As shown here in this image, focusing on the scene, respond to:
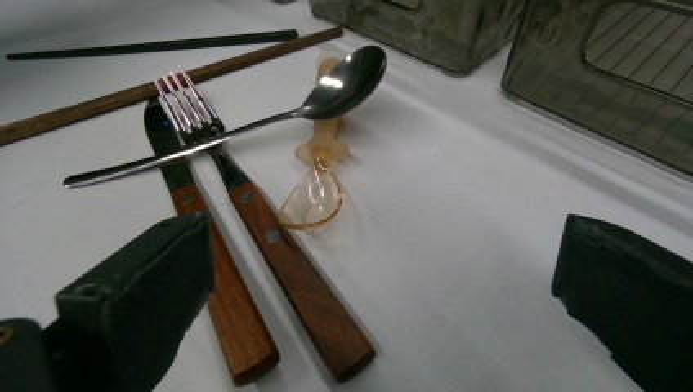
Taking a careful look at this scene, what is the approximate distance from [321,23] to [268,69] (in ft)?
0.220

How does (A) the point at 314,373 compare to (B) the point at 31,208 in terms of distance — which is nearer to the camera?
(A) the point at 314,373

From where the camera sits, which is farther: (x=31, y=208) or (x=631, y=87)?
(x=31, y=208)

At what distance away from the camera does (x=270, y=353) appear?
11.8cm

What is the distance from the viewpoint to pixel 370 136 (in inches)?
7.49

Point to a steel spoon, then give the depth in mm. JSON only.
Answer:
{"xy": [345, 85], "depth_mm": 171}

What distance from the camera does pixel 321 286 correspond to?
0.433 feet

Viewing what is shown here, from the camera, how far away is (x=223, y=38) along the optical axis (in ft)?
0.891

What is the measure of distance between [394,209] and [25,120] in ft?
0.784

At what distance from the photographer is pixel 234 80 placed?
0.237 m

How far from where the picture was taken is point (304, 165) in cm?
18.1

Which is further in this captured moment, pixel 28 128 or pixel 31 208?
pixel 28 128

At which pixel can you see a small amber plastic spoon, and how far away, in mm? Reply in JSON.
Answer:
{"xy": [316, 191], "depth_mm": 166}

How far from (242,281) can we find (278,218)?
0.032 metres

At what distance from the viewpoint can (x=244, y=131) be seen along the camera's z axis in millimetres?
195

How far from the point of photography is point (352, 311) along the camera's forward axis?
0.133 metres

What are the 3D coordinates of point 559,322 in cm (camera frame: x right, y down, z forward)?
(7.4, 4.4, 12.2)

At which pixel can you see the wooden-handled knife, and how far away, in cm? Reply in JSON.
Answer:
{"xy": [229, 289], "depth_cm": 13.3}

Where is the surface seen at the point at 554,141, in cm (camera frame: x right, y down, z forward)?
(10.3, -2.7, 17.5)

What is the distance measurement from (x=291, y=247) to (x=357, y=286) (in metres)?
0.030
